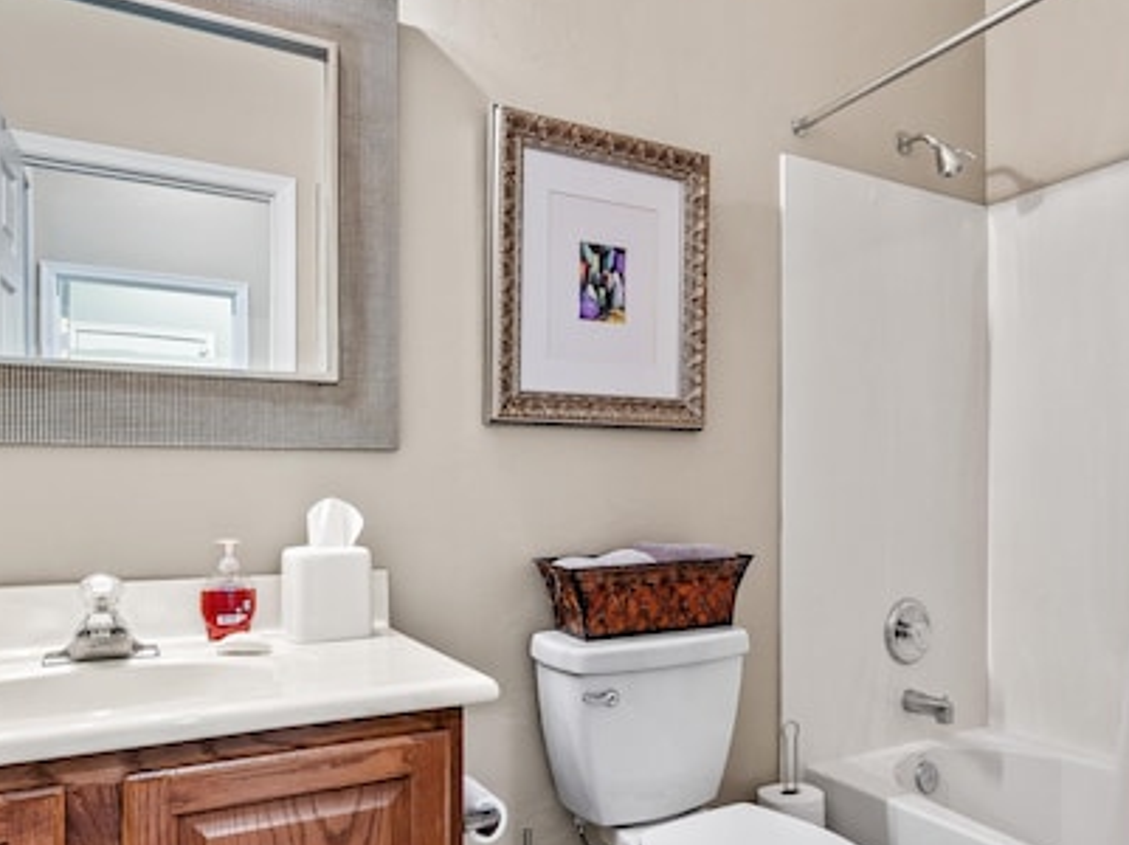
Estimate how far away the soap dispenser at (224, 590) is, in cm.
135.9
